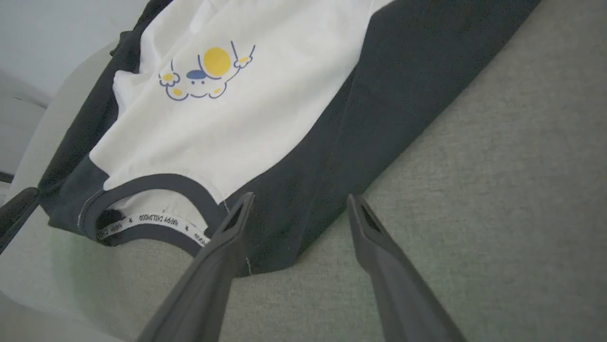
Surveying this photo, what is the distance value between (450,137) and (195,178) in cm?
17.4

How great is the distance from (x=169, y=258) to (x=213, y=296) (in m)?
0.140

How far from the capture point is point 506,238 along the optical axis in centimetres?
10.6

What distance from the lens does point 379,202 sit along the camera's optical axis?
0.443 feet

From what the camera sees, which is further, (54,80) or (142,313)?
(54,80)

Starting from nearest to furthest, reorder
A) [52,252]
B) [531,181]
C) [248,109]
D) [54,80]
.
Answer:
[531,181] → [248,109] → [52,252] → [54,80]

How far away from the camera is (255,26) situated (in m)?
0.204

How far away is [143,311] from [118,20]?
706mm

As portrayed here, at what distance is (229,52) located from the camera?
0.678 ft

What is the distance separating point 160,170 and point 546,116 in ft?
0.842

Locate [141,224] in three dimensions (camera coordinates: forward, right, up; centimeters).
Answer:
(19.8, -14.1, -3.1)

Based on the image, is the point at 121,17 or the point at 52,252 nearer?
the point at 52,252

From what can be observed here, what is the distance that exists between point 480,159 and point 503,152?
0.45 inches

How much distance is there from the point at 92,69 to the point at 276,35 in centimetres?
39.9

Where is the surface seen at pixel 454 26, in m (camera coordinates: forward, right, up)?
(0.136, 0.090, 0.098)

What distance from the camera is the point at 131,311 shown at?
0.606ft

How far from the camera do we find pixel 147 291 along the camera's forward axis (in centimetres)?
18.3

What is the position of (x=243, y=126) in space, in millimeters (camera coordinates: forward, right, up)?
(171, -45, 46)

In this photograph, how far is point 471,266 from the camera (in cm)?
10.8

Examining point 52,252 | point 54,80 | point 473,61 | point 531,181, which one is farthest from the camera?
point 54,80

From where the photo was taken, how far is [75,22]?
539 millimetres

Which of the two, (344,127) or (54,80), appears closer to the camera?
(344,127)

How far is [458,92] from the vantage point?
0.131 m
